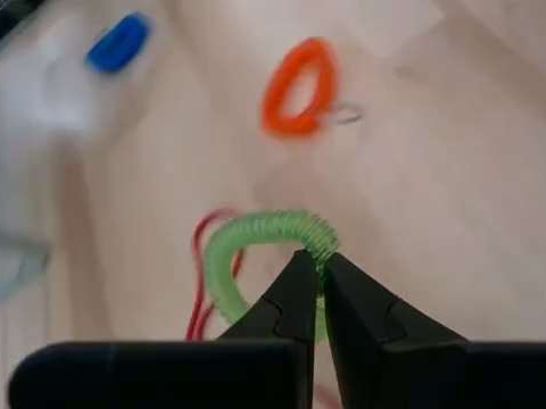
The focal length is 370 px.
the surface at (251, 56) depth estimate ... 24.0cm
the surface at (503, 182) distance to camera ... 14.5cm
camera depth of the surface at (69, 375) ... 3.6cm
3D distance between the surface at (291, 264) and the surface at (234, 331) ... 3.5cm
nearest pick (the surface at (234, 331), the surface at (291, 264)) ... the surface at (234, 331)
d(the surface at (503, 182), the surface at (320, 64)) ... 11.4cm
